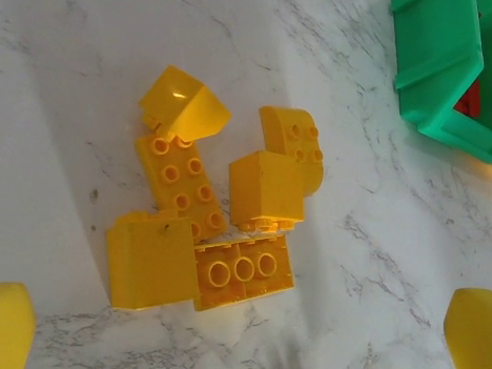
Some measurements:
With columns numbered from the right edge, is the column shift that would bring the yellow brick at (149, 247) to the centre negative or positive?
Negative.
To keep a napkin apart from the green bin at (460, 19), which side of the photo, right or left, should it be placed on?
Left.
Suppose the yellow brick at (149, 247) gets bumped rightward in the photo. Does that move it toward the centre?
Yes.
